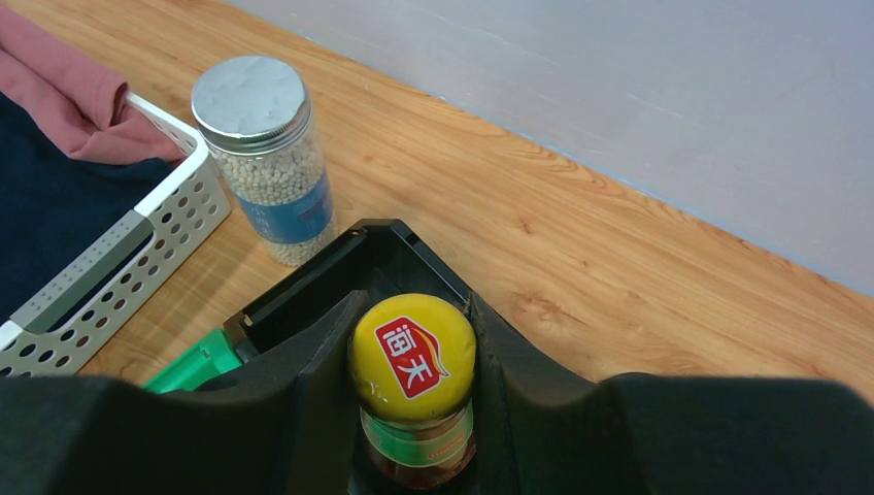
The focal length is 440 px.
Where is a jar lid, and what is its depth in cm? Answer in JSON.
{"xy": [249, 98], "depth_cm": 22.1}
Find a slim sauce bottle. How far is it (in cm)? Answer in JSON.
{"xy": [413, 342], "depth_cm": 10.7}
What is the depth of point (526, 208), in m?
0.382
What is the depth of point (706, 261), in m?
0.371
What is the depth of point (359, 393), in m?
0.108
